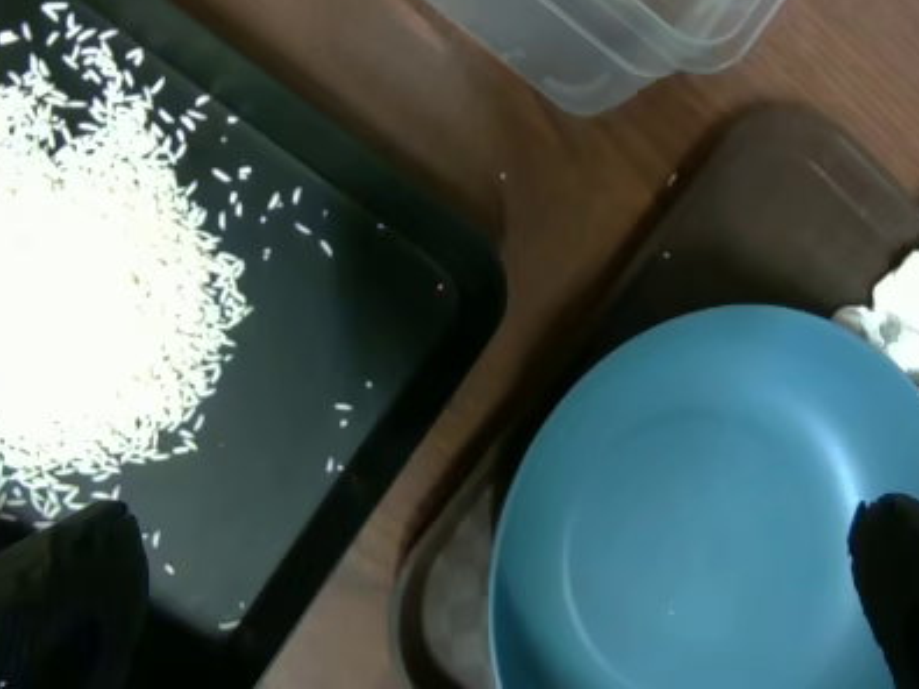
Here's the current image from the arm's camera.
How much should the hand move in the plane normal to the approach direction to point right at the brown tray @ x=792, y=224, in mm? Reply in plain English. To center the brown tray @ x=792, y=224 on the tool axis, the gripper moves 137 millimeters right and 62 millimeters down.
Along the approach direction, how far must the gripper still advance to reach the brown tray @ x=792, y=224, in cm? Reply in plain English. Measured along the approach axis, the fingertips are short of the brown tray @ x=792, y=224 by 25.1 centimeters.
